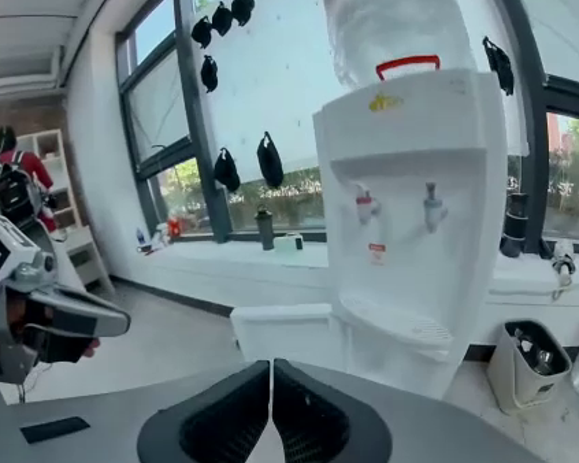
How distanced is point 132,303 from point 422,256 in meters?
2.02

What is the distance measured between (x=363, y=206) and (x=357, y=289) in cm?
19.5

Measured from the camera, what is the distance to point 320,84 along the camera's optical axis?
2.948 feet

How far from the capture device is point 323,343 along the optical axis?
525 millimetres

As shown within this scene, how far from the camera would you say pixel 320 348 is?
0.54 meters

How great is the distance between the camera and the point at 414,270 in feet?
1.11

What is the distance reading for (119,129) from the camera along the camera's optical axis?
1461 millimetres

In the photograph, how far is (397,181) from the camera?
1.068ft

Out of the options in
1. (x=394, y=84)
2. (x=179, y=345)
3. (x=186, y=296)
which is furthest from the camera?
(x=186, y=296)

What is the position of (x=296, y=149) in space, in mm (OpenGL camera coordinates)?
(38, 418, -1050)

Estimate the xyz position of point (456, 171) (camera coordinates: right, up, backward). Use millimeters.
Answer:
(228, 87, -245)

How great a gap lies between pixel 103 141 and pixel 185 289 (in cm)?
148.7

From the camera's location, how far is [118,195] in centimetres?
147.9

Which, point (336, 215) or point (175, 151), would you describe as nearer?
point (336, 215)

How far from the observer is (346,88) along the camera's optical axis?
0.38m

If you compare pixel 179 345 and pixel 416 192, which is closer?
pixel 416 192

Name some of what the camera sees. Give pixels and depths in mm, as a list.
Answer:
- dispenser (411, 214): 324 mm
- open door (282, 332): 534 mm

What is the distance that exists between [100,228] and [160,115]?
137.8 cm
